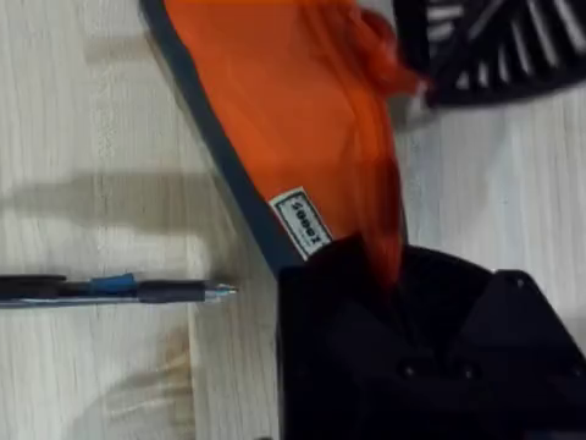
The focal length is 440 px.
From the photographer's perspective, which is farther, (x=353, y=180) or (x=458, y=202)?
(x=458, y=202)

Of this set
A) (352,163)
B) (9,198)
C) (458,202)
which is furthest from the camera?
(458,202)

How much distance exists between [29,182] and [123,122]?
0.058m

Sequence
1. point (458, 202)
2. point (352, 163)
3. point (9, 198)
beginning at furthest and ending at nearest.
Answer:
point (458, 202) → point (9, 198) → point (352, 163)

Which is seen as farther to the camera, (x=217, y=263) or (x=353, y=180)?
(x=217, y=263)

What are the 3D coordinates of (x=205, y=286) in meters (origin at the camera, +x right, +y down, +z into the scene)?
(-0.048, 0.036, 0.241)

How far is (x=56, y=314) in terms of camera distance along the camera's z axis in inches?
9.02

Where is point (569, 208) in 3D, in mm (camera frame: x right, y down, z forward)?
(180, -7, 300)

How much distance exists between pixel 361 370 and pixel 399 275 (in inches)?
2.28

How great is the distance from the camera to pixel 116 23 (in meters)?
0.240

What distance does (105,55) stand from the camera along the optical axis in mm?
238

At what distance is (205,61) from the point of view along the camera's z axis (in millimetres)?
202

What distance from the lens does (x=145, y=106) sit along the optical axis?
24.2 cm

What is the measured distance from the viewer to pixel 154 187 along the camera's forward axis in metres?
0.242

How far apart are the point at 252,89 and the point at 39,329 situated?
166mm

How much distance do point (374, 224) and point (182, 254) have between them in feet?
0.383

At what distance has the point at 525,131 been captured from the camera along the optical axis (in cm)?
29.4

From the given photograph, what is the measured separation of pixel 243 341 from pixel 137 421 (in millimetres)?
71

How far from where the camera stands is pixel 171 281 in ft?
0.784

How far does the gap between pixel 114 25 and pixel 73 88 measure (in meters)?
0.042

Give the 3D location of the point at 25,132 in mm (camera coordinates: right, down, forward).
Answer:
(-141, -46, 228)

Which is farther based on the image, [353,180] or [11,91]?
[11,91]

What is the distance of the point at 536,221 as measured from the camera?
0.965 ft
